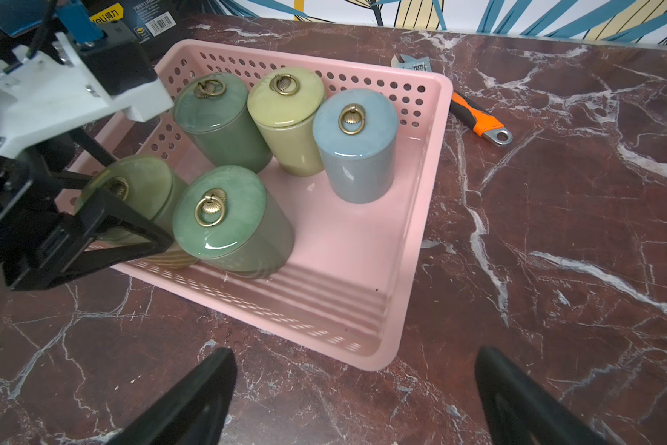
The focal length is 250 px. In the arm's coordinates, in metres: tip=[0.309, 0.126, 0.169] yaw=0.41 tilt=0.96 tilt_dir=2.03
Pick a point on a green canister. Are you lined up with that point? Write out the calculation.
Green canister: at (219, 217)
Where the gripper would land if it went straight down: (363, 361)
Gap right in the image ~ -0.109 m
Gap up in the image ~ 0.090 m
Image right, in the arm's axes = (cos(yaw), sin(yaw)) = (cos(0.41), sin(0.41)) = (0.917, 0.399)
Image up, in the arm's axes = (-sin(yaw), cos(yaw)) = (-0.399, 0.917)
Move = gap right * image right + gap up * image up = -0.109 * (0.917, 0.399) + 0.090 * (-0.399, 0.917) = (-0.136, 0.039) m
Goal = tip + move = (0.309, 0.126) + (-0.136, 0.039) = (0.173, 0.165) m
Distance to move = sqrt((-0.136)**2 + 0.039**2) = 0.141 m
Lined up (within 0.02 m)? 0.141 >= 0.02, so no
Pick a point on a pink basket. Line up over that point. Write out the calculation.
Pink basket: at (413, 235)
Where the gripper would land if it went straight down: (363, 361)
Gap right in the image ~ 0.039 m
Gap up in the image ~ 0.078 m
Image right, in the arm's axes = (cos(yaw), sin(yaw)) = (cos(0.41), sin(0.41)) = (0.917, 0.399)
Image up, in the arm's axes = (-sin(yaw), cos(yaw)) = (-0.399, 0.917)
Move = gap right * image right + gap up * image up = 0.039 * (0.917, 0.399) + 0.078 * (-0.399, 0.917) = (0.005, 0.087) m
Goal = tip + move = (0.309, 0.126) + (0.005, 0.087) = (0.314, 0.213) m
Distance to move = sqrt(0.005**2 + 0.087**2) = 0.087 m
Lined up before moving (within 0.02 m)? 0.087 >= 0.02, so no
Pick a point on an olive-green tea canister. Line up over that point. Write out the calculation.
Olive-green tea canister: at (147, 180)
Where the gripper would land if it went straight down: (363, 361)
Gap right in the image ~ -0.183 m
Gap up in the image ~ 0.125 m
Image right, in the arm's axes = (cos(yaw), sin(yaw)) = (cos(0.41), sin(0.41)) = (0.917, 0.399)
Image up, in the arm's axes = (-sin(yaw), cos(yaw)) = (-0.399, 0.917)
Move = gap right * image right + gap up * image up = -0.183 * (0.917, 0.399) + 0.125 * (-0.399, 0.917) = (-0.218, 0.042) m
Goal = tip + move = (0.309, 0.126) + (-0.218, 0.042) = (0.091, 0.168) m
Distance to move = sqrt((-0.218)**2 + 0.042**2) = 0.222 m
Lined up before moving (within 0.02 m)? 0.222 >= 0.02, so no
